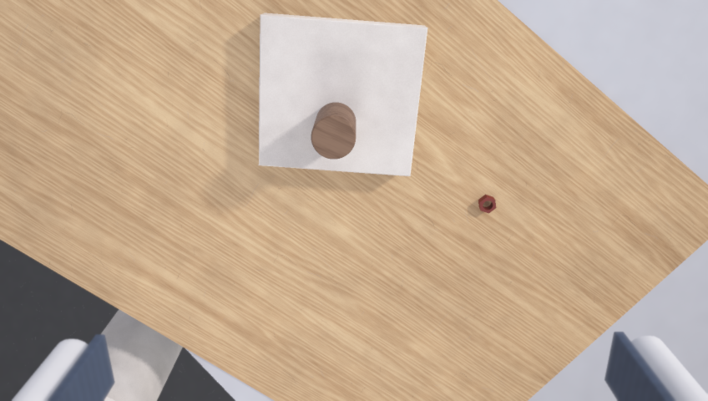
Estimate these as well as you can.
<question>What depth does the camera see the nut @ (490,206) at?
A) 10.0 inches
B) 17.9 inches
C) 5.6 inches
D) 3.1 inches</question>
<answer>B</answer>
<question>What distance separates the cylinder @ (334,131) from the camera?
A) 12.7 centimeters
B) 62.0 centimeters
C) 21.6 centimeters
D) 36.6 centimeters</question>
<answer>D</answer>
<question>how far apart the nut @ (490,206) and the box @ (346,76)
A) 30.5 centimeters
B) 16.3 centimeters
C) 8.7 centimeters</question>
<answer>B</answer>
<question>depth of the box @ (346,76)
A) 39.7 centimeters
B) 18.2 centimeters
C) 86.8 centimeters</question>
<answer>A</answer>
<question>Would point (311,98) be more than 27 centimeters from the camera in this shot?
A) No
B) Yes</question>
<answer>B</answer>
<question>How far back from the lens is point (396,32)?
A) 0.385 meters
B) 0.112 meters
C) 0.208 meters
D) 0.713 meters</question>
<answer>A</answer>
